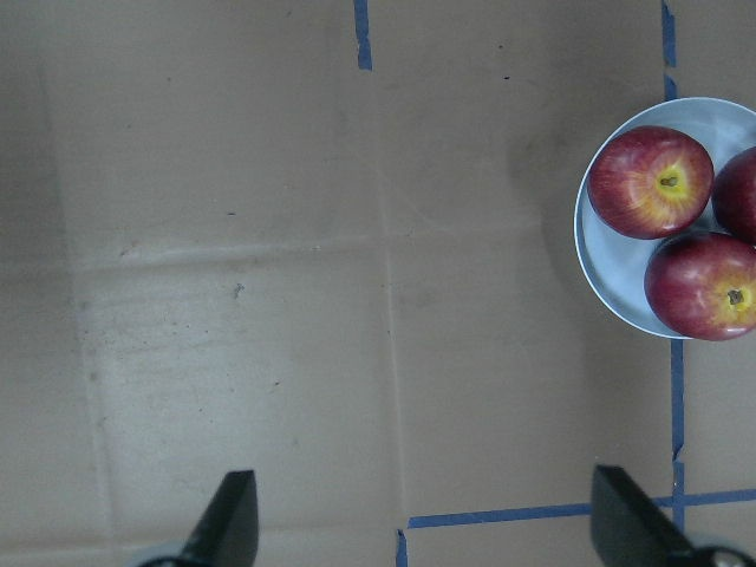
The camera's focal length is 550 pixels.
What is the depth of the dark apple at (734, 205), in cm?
39.3
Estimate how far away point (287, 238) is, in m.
0.431
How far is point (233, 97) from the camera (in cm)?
42.0
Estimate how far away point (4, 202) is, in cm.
42.7
